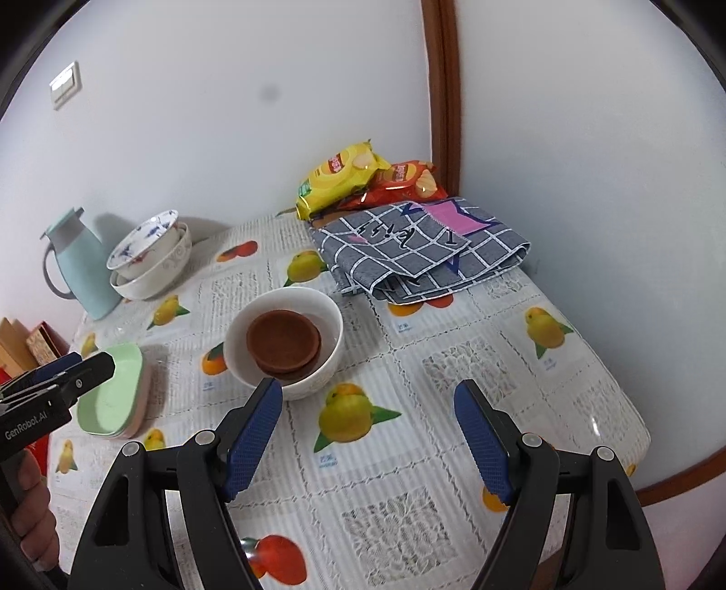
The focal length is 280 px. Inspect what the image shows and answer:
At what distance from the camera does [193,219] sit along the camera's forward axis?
0.50m

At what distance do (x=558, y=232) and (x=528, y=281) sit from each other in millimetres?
142

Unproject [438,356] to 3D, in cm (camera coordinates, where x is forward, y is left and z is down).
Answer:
(28.5, -7.3, 4.9)

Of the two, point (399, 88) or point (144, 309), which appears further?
point (399, 88)

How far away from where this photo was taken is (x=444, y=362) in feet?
0.92

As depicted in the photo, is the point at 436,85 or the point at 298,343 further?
the point at 436,85

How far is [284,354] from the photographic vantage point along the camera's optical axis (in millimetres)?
251

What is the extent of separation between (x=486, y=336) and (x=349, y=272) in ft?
0.56

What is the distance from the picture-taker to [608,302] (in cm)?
31.6

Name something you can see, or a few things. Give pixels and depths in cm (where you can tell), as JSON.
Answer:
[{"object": "round white ceramic bowl", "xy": [327, 359]}, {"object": "fruit-patterned tabletop", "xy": [454, 345], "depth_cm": 29.2}, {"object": "light-blue jug", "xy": [86, 268]}]

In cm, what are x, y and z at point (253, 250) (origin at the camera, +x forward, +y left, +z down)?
(46.1, 20.4, -10.4)

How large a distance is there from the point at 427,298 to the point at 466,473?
0.20 m

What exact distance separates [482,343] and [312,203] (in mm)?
358

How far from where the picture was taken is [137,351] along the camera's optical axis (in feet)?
0.92

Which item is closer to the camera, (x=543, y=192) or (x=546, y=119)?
(x=546, y=119)

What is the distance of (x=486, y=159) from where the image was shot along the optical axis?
49.1 cm

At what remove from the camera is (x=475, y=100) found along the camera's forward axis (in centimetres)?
42.8

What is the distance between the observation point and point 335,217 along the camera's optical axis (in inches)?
19.14
